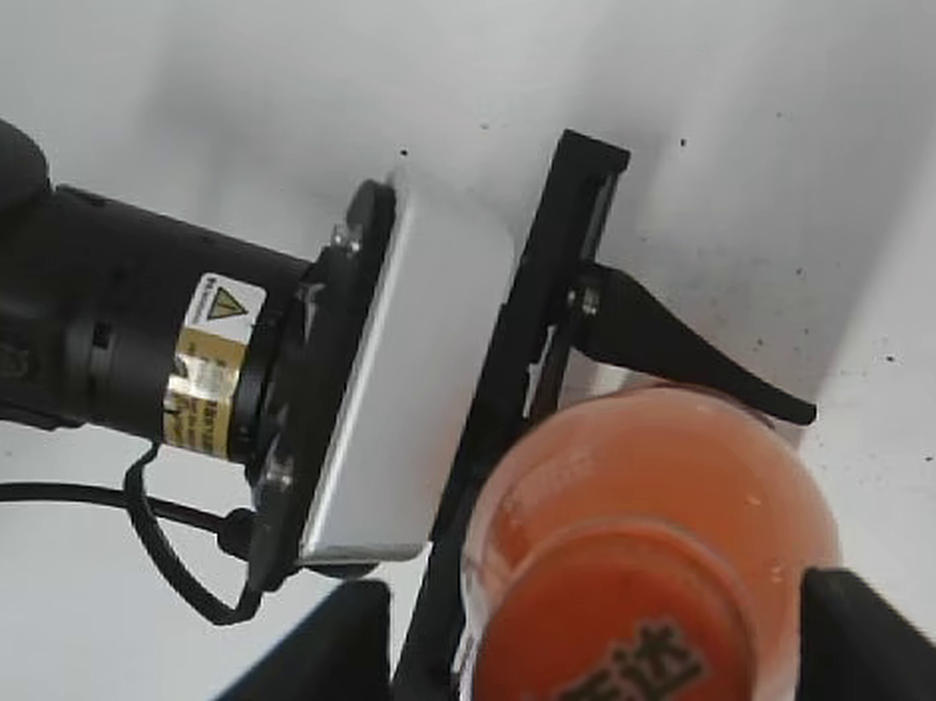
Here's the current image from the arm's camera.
1. Left or right: where is the label located at [200, 383] relative to the jaws?
left
2. How much space is there between your fingertips and the orange cap in centimetres? Leave out the unit.
2.8
3. if the hand moves 15 centimeters straight ahead, does it still fall short of the label located at [200, 383]
Answer yes or no.
no
